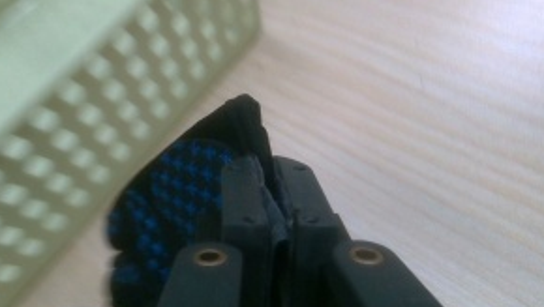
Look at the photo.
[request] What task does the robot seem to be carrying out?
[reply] Picking up or moving a fabric item near a basket
[request] Camera-to-point column 374, row 212 range? [meters] Return JSON.
[reply] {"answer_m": 0.184}
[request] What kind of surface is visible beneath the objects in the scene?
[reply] A light wood-grain surface
[request] Report the depth value at point column 449, row 115. [meters] Return JSON.
[reply] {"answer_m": 0.201}
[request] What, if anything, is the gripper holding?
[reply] It is pinching a dark fabric item with a blue pattern.
[request] How far back from the lens is the basket at pixel column 14, row 126? [meters] Return JSON.
[reply] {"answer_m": 0.137}
